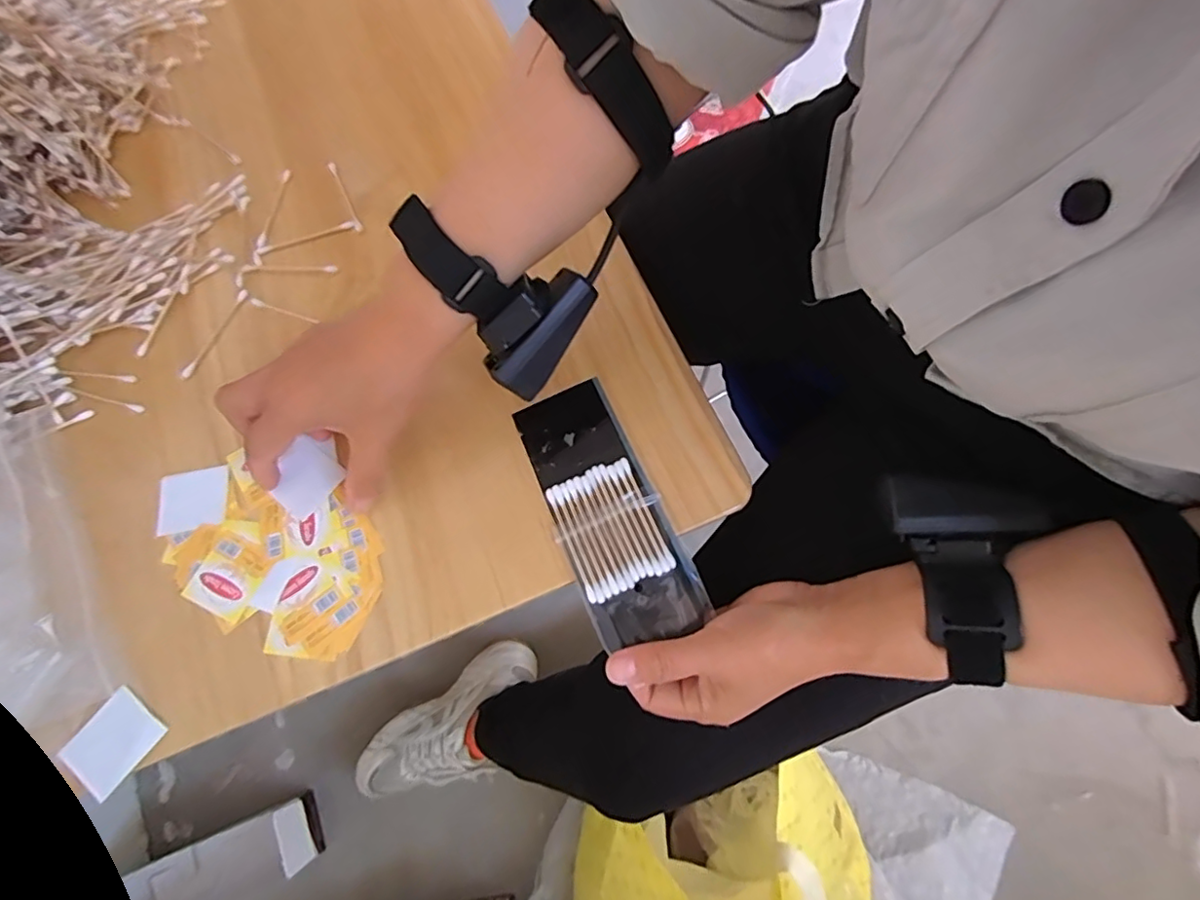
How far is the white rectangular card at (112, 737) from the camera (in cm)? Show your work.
Opposite edges: (147, 707), (78, 780)
Real span ≈ 5.5 cm
Span in pixels = √((147 − 78)² + (780 − 707)²) = 100 px
Focal length ≈ 560 px
Depth = focal length × real span / span in pixels = 560 × 5.5 / 100 = 30.8 cm
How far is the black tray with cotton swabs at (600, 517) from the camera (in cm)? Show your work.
Opposite edges: (556, 393), (665, 640)
Real span ≈ 16.1 cm
Span in pixels = √((665 − 556)² + (640 − 393)²) = 270 px
Depth = focal length × real span / span in pixels = 560 × 16.1 / 270 = 33.4 cm
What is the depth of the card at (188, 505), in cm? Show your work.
Opposite edges: (158, 500), (227, 500)
Real span ≈ 4.3 cm
Span in pixels = 227 − 158 = 69 px
Depth = focal length × real span / span in pixels = 560 × 4.3 / 69 = 34.9 cm
